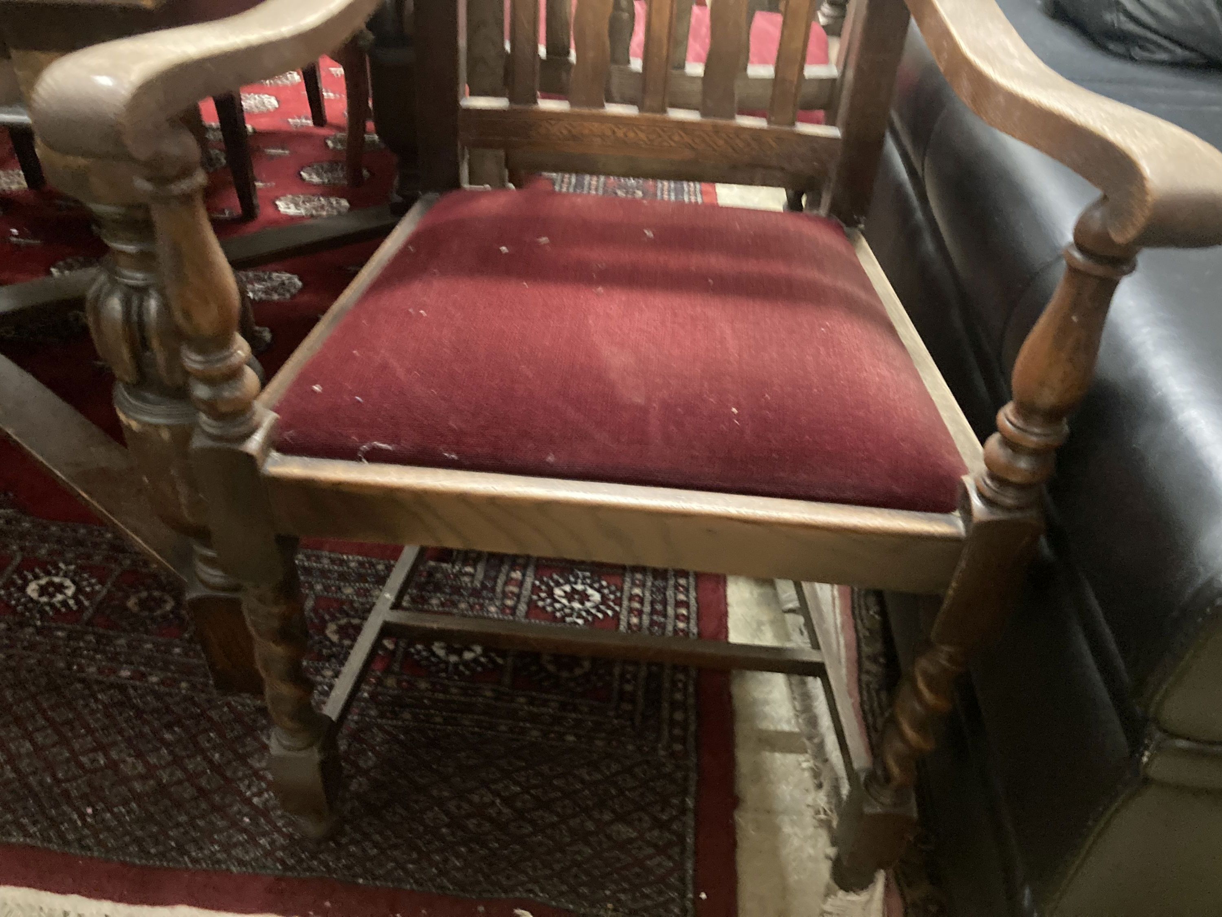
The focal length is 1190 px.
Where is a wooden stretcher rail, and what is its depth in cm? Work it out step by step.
Pixel: (604, 644)
Edge pixels: (384, 619), (820, 663)
Span in pixels = sqrt((820 - 384)^2 + (663 - 619)^2) = 438 px
Real span: about 44.8 cm
Depth = focal length * real span / span in pixels = 1190 * 44.8 / 438 = 121.7 cm
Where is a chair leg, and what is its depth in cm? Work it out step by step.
Pixel: (931, 691)
Edge pixels: (843, 889), (1012, 511)
Span in pixels = sqrt((1012 - 843)^2 + (889 - 511)^2) = 414 px
Real span: about 33.6 cm
Depth = focal length * real span / span in pixels = 1190 * 33.6 / 414 = 96.6 cm
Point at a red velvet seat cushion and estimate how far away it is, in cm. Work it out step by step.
Pixel: (627, 356)
Edge pixels: (334, 331), (920, 380)
Span in pixels = sqrt((920 - 334)^2 + (380 - 331)^2) = 588 px
Real span: about 46.0 cm
Depth = focal length * real span / span in pixels = 1190 * 46.0 / 588 = 93.1 cm
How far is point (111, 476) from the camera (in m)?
1.270
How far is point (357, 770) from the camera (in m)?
1.212
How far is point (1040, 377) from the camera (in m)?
0.795
